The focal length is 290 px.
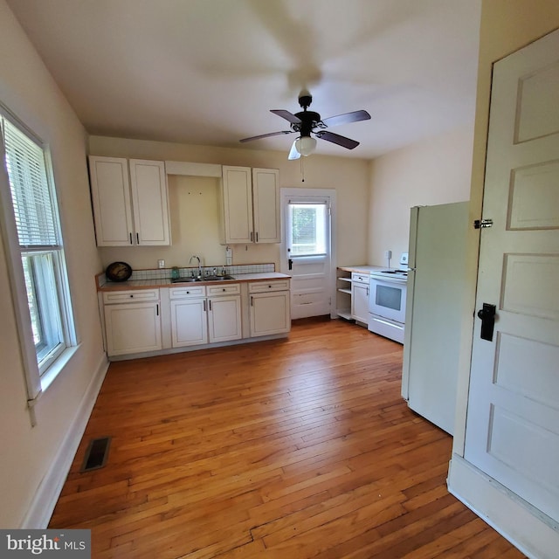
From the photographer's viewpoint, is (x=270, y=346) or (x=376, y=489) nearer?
(x=376, y=489)

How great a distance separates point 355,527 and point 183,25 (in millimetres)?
2982

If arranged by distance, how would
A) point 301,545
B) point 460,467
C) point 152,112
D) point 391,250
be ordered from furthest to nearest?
1. point 391,250
2. point 152,112
3. point 460,467
4. point 301,545

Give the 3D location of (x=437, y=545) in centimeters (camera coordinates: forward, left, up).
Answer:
(136, -74, -125)

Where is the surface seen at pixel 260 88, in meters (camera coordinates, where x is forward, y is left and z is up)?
(2.55, 0.16, 1.67)

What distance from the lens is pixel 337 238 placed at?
16.6 ft

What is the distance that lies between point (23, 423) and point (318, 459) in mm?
1631

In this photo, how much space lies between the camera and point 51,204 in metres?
2.11

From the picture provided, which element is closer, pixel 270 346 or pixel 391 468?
pixel 391 468

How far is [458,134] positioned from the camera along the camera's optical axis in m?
3.58

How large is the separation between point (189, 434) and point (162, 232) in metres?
2.52

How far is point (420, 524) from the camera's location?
1462 millimetres

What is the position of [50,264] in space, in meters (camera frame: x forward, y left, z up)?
(2.09, 1.65, 0.11)

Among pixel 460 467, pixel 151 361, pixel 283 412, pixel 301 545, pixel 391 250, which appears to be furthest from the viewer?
pixel 391 250

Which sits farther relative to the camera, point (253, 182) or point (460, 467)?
point (253, 182)

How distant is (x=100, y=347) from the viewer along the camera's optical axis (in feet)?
10.6

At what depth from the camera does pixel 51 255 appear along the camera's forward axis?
2111mm

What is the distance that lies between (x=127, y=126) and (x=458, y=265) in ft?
12.0

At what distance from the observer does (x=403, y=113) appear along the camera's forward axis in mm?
3143

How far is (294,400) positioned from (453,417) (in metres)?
1.23

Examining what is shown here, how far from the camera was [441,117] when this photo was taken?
10.7 ft

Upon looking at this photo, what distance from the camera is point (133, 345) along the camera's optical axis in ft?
11.5

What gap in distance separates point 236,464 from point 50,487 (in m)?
1.00
